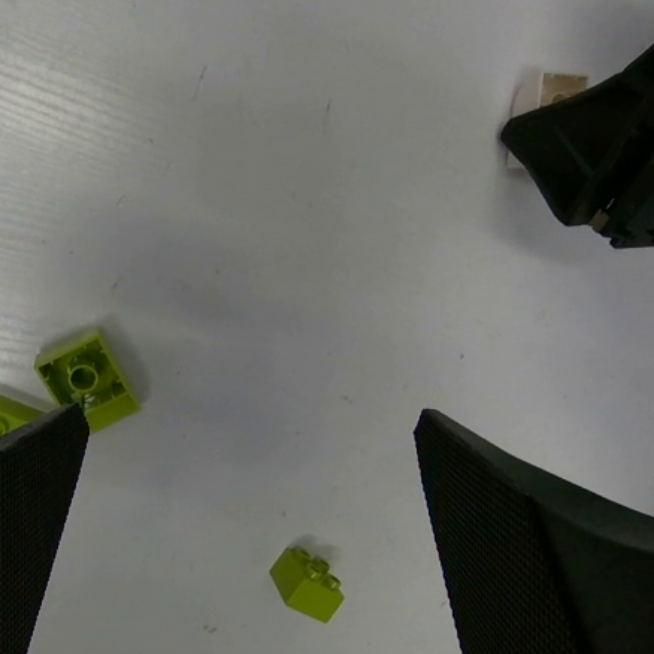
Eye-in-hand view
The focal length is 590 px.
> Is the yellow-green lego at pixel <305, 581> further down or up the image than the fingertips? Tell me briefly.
In the image, the yellow-green lego at pixel <305, 581> appears further down.
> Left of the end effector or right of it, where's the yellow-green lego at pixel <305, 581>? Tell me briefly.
Right!
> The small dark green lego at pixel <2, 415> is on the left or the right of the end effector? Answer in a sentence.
It's left for the small dark green lego at pixel <2, 415>.
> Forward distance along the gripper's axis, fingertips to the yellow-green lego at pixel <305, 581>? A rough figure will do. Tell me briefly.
It's 1in.
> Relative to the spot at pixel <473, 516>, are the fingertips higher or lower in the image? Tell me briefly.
The fingertips are higher in the image.
